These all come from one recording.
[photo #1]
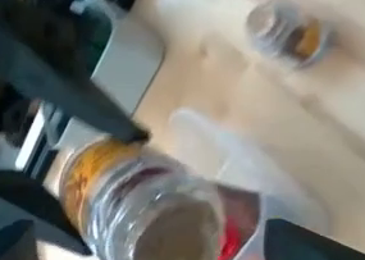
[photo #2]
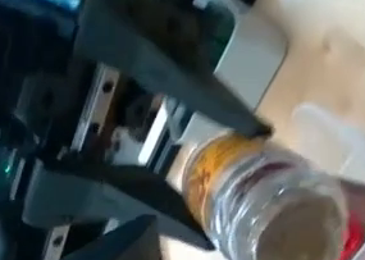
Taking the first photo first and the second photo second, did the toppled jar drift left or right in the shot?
right
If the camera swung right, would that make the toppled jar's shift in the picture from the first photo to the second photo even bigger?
no
